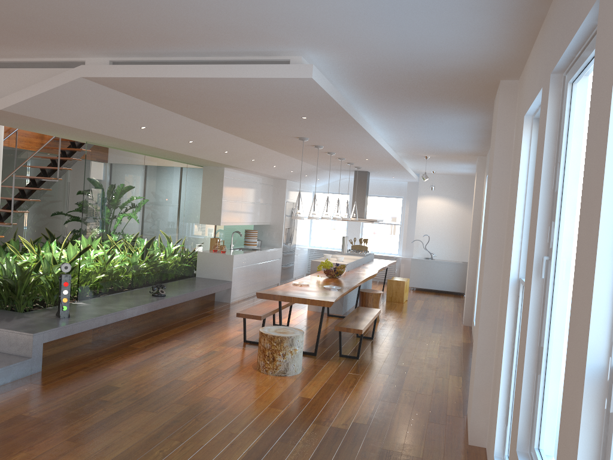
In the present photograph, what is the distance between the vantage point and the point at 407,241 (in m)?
13.0

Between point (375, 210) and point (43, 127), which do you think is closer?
point (43, 127)

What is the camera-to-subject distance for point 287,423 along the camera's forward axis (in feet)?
13.5

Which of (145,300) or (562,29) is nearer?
(562,29)

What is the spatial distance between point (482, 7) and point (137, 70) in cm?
243

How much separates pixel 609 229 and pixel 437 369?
4.90m

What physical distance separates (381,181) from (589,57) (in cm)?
1145

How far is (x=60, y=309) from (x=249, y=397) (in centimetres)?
228

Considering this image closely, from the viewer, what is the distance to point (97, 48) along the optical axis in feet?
12.5

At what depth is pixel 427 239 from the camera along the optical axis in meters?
12.5

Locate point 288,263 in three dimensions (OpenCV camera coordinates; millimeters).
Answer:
(-405, 750, 11766)

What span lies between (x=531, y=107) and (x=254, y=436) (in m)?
2.86

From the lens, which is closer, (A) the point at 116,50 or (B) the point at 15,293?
(A) the point at 116,50

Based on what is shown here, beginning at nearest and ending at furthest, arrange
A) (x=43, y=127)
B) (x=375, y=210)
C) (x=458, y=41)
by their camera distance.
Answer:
(x=458, y=41) → (x=43, y=127) → (x=375, y=210)

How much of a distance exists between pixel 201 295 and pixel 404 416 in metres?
4.22

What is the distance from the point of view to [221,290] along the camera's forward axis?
852 centimetres

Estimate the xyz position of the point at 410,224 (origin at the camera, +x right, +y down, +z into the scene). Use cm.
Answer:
(256, -14, 1302)

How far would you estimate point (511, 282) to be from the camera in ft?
10.8

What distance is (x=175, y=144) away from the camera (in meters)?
6.42

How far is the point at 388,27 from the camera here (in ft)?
9.72

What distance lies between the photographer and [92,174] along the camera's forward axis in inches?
250

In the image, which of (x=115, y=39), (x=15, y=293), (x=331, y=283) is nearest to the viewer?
(x=115, y=39)

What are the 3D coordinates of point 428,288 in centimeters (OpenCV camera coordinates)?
(277, 134, 1207)
